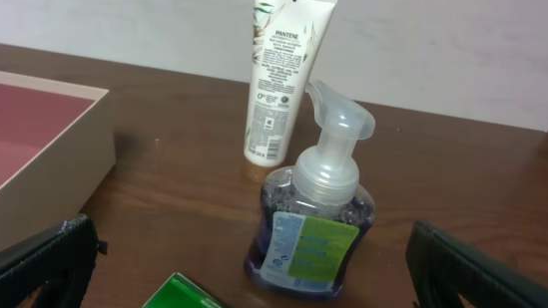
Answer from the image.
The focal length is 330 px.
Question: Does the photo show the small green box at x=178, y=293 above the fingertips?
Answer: no

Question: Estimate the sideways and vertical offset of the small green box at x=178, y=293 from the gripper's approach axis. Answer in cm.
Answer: left by 4.9 cm and down by 12.7 cm

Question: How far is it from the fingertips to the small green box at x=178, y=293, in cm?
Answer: 15.9 cm

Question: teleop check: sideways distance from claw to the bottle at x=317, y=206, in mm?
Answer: right by 43 mm

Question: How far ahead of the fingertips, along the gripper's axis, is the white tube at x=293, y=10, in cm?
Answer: 23.9 cm

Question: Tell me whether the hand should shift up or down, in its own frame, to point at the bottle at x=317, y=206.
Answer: down

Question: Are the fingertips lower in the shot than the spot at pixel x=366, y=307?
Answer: no

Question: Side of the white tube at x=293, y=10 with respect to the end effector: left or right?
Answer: right

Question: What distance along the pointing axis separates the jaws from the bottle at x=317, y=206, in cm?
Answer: 9.2 cm

